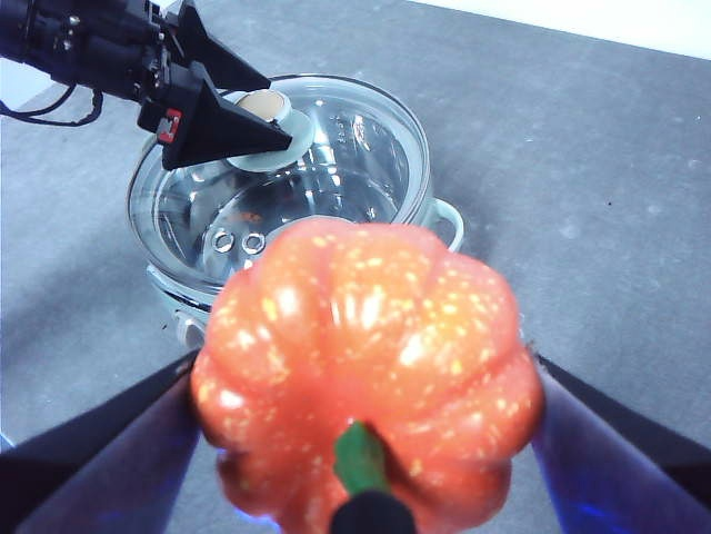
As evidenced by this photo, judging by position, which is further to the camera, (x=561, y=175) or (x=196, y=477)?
(x=561, y=175)

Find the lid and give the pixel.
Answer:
[334,168]

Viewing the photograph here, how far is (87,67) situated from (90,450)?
0.287 metres

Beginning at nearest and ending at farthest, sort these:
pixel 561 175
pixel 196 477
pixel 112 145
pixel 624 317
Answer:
1. pixel 196 477
2. pixel 624 317
3. pixel 561 175
4. pixel 112 145

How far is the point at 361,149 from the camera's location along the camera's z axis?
47.0 cm

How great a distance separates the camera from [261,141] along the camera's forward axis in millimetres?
357

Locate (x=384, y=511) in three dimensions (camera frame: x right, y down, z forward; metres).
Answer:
(0.003, 0.033, 0.068)

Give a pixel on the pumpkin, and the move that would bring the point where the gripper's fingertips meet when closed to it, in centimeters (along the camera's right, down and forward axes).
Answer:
[367,379], offset (0.1, -0.3, -3.5)

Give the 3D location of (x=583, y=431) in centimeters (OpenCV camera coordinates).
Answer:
(4.4, 3.4, 10.2)

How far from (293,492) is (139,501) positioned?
0.030 m

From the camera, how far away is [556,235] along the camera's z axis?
1.639 feet

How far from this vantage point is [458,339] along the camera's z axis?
0.097 metres

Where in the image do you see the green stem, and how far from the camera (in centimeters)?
[358, 458], 8.8 centimeters

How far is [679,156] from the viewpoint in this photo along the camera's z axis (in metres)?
0.542

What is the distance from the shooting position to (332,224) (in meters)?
0.113

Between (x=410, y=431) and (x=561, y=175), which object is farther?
(x=561, y=175)

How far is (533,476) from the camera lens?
371 mm

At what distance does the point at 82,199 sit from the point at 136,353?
0.244 meters

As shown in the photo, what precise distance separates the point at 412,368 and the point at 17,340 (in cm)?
53.0

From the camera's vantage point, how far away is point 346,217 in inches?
20.36

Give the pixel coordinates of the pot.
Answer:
[446,224]
